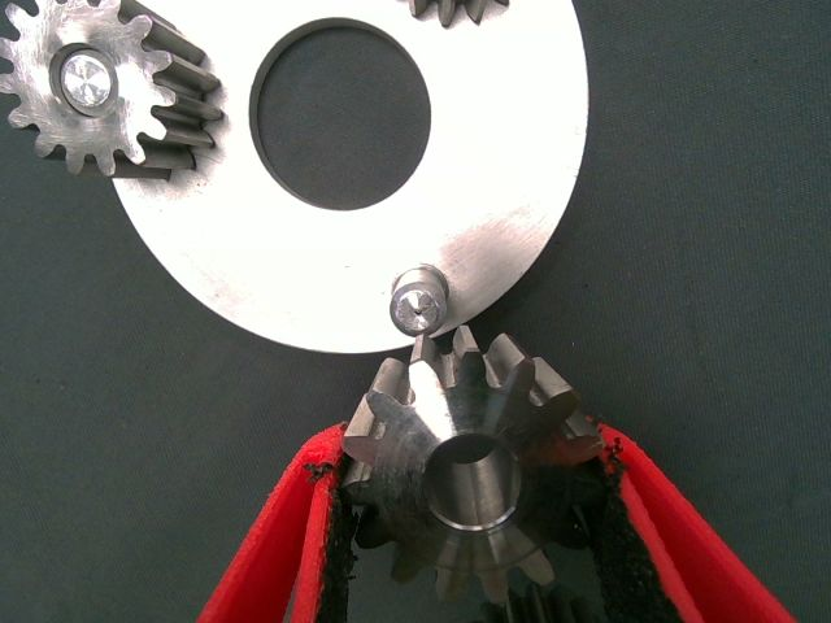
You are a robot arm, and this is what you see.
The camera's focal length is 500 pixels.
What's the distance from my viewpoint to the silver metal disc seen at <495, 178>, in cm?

14.2 cm

